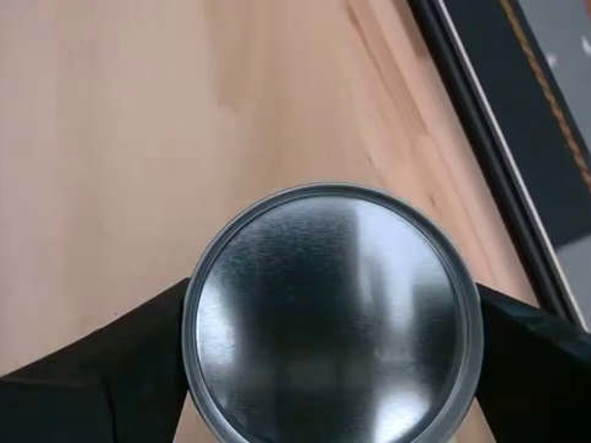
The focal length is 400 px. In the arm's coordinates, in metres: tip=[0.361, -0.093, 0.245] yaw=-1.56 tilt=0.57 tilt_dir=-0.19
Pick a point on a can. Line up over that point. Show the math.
Can: at (331, 313)
Where the gripper would land: (329, 291)
Gap right in the image ≈ -0.003 m
Gap up in the image ≈ -0.005 m
Image right, in the arm's axes = (cos(yaw), sin(yaw)) = (cos(-1.56), sin(-1.56)) = (0.011, -1.000)
Image up, in the arm's axes = (-sin(yaw), cos(yaw)) = (1.000, 0.011)
Move = gap right * image right + gap up * image up = -0.003 * (0.011, -1.000) + (-0.005) * (1.000, 0.011) = (-0.005, 0.003) m
Goal = tip + move = (0.361, -0.093) + (-0.005, 0.003) = (0.356, -0.090) m
Distance to move = sqrt((-0.005)^2 + 0.003^2) = 0.006 m
Lined up before the move (within 0.02 m)? 0.006 < 0.02, so yes
